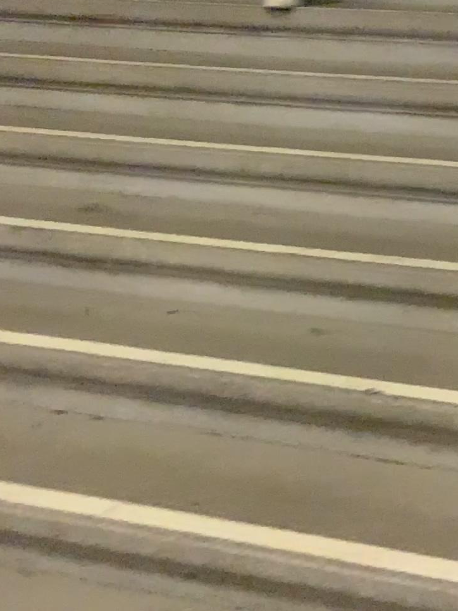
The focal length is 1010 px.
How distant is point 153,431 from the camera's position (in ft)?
6.85

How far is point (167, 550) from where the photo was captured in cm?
184

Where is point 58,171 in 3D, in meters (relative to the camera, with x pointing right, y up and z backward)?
(-0.47, 0.37, -2.77)

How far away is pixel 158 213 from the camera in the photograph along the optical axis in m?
2.56

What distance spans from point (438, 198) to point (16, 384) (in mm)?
1076

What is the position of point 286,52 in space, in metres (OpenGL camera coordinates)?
(0.17, 0.75, -2.92)

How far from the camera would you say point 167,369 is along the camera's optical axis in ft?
7.01

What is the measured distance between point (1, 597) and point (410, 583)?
2.36 feet

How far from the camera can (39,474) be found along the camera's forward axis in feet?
6.57

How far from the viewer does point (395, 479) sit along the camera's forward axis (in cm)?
194

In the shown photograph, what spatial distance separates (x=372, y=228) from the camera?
2.39 m

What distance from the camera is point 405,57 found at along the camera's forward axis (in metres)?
2.81

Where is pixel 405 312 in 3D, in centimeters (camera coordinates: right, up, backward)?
(39, -2, -220)

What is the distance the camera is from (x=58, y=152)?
111 inches
